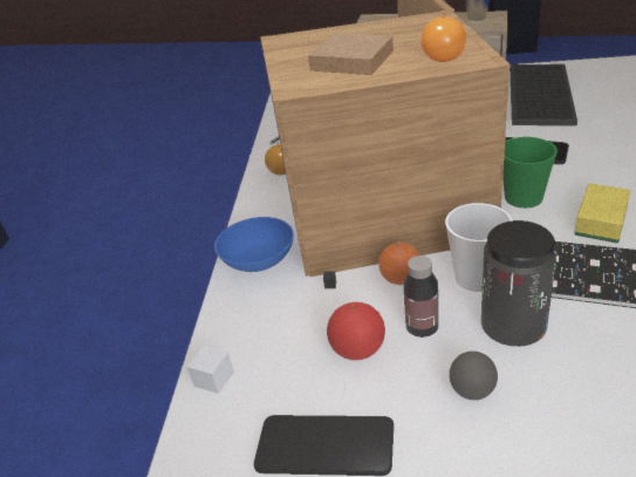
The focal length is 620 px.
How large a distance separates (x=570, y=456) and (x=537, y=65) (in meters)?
1.063

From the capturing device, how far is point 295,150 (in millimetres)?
817

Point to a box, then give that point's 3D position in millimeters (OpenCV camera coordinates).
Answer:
(351, 53), at (45, -245, 819)

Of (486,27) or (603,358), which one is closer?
(603,358)

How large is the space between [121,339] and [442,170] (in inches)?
49.44

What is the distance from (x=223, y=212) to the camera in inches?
89.82

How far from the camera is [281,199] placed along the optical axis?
113.0cm

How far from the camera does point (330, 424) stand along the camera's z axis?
712 millimetres

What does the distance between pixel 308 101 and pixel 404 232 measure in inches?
10.10

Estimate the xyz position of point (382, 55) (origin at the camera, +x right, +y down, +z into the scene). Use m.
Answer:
(0.087, -0.248, 0.833)

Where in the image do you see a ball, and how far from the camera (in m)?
(473, 375), 0.686 m

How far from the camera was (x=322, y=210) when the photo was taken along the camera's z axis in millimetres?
876

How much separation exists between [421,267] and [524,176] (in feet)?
1.057

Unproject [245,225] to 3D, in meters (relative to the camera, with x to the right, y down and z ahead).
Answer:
(-0.117, -0.021, 1.021)

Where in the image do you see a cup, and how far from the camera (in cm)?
[527,176], 96.7 cm

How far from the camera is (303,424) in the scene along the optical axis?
71.7 cm

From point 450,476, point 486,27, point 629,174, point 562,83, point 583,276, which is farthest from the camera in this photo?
point 486,27

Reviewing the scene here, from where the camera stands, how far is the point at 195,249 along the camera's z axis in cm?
212.1

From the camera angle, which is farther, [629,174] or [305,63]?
[629,174]

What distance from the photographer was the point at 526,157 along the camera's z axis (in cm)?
103.3

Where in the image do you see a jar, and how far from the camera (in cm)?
(518, 283), 70.7 cm
